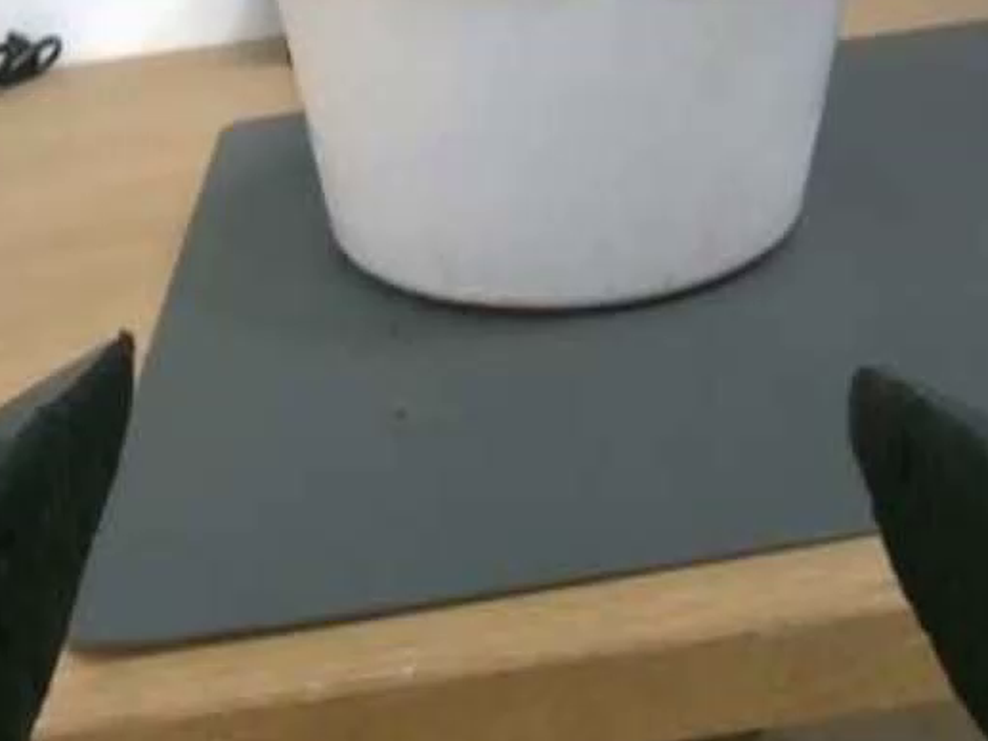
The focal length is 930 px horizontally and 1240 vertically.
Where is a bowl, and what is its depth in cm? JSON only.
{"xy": [570, 88], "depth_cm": 28.9}
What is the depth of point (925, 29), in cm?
59.3
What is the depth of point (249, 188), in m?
0.47
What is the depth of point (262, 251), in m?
0.41
